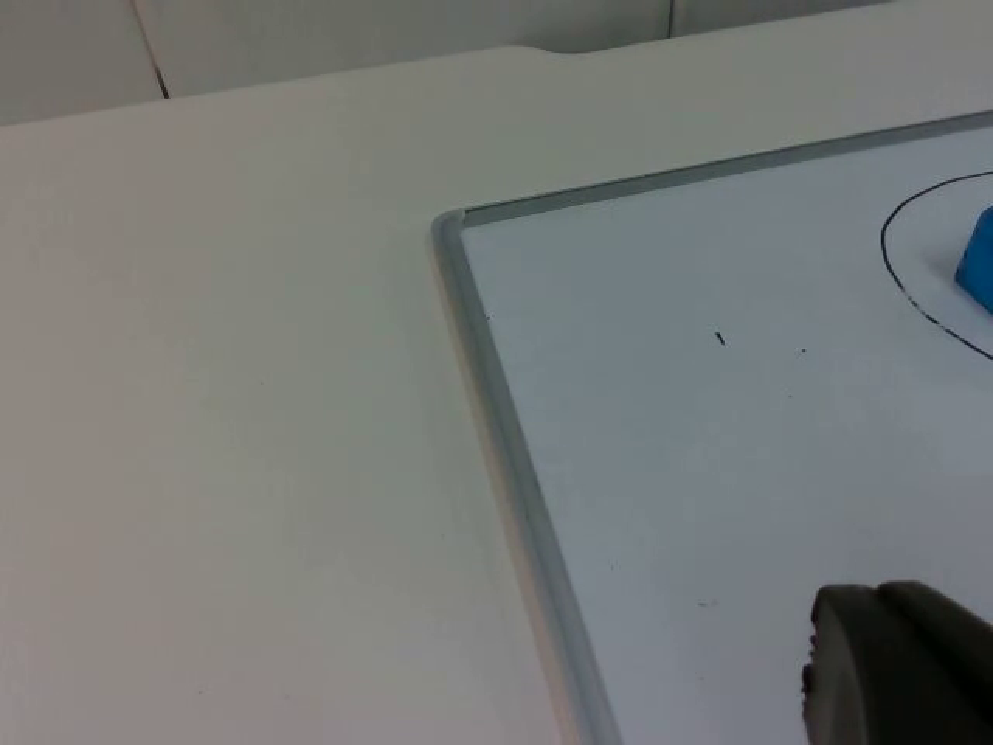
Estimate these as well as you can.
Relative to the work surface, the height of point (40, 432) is 0.0 inches.
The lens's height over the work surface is 15.1 inches.
